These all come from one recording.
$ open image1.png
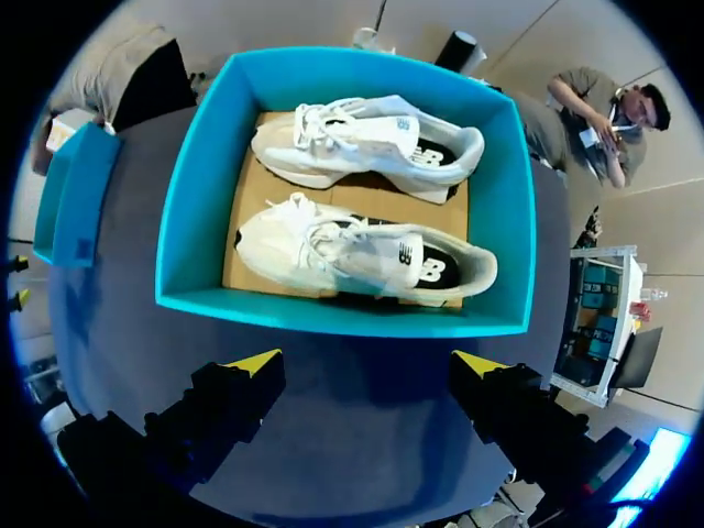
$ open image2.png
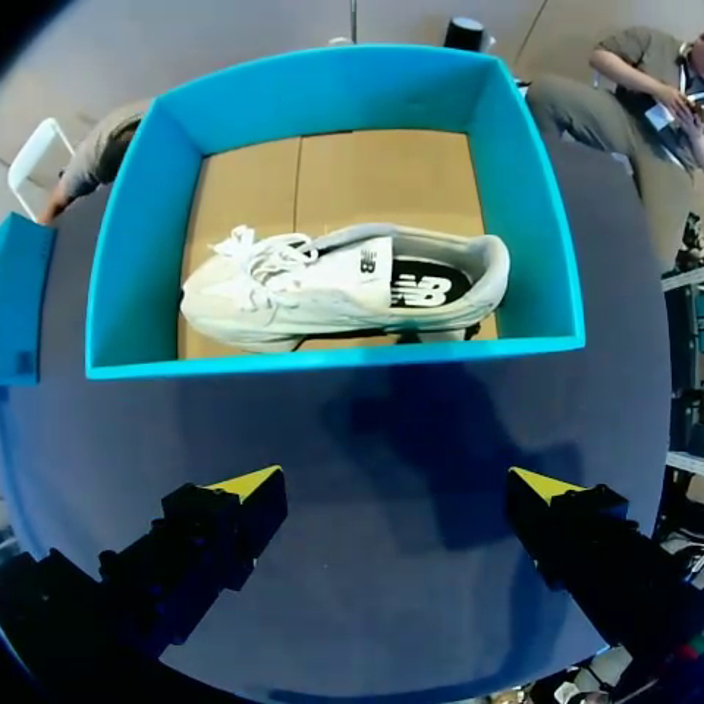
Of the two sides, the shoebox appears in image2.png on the left.
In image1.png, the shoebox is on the right.
